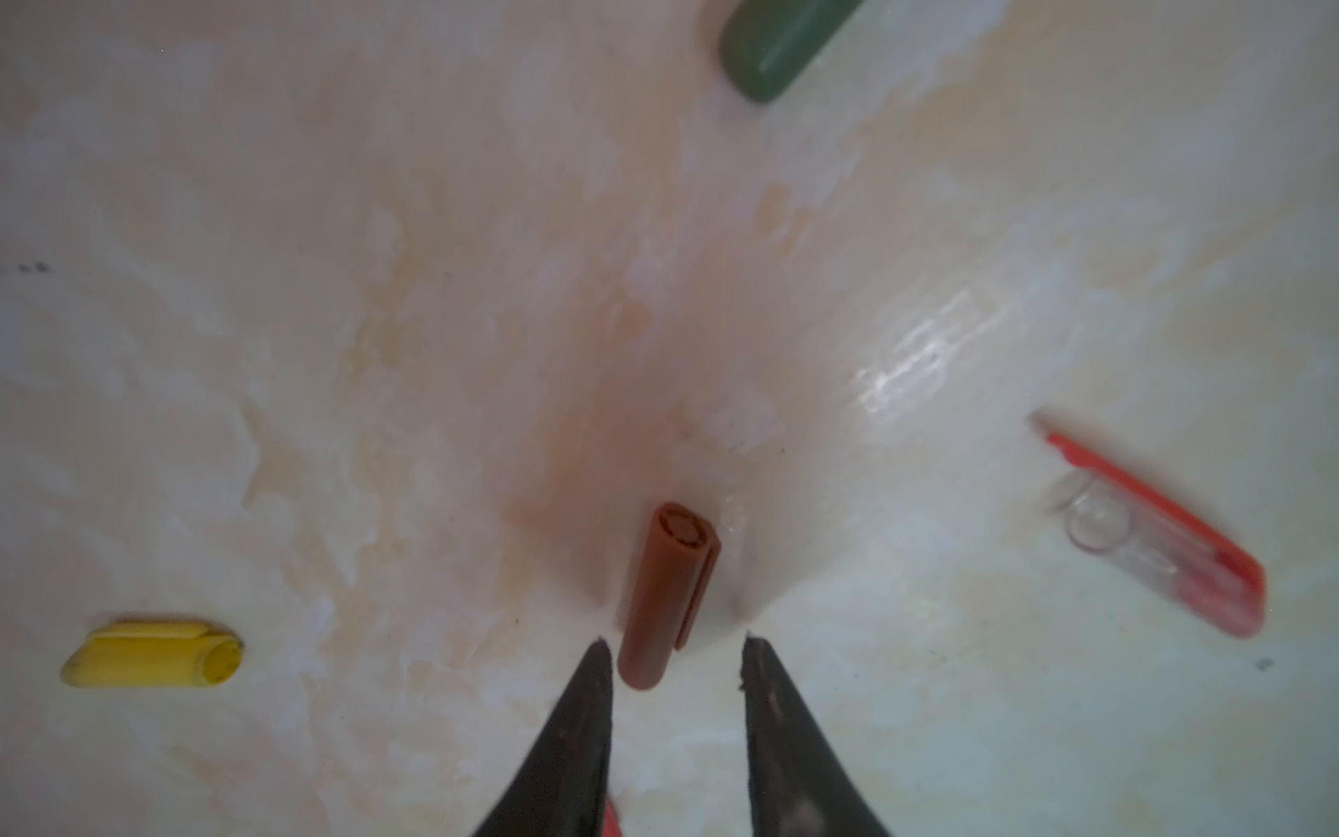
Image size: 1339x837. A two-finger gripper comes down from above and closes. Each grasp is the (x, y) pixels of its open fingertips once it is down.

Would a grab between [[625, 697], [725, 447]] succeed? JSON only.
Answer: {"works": true}

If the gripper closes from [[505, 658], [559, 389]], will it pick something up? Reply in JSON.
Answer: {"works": false, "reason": "misses"}

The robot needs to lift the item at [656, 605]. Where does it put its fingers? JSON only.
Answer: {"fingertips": [[582, 569], [751, 612]]}

